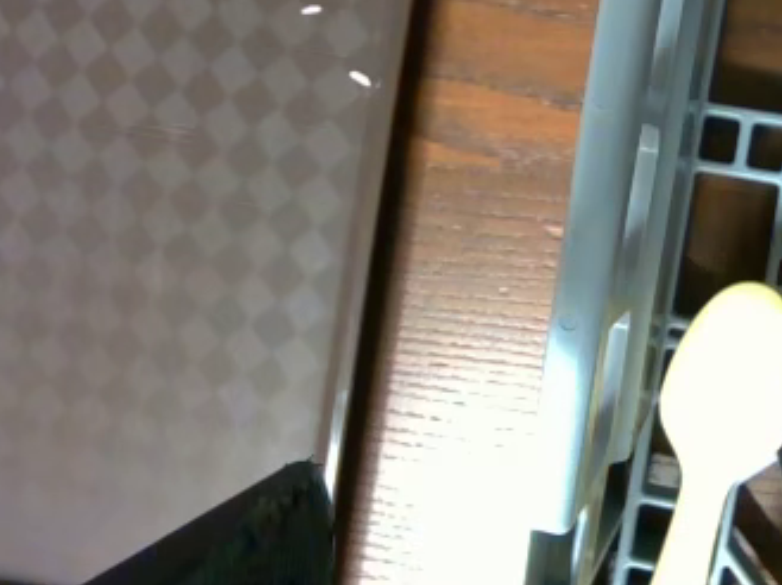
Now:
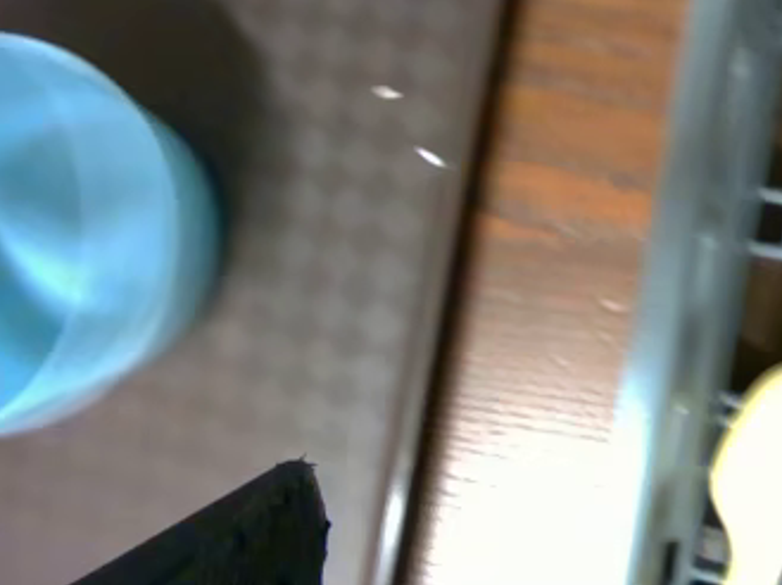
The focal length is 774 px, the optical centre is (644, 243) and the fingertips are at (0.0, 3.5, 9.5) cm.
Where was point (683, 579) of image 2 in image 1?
[632, 505]
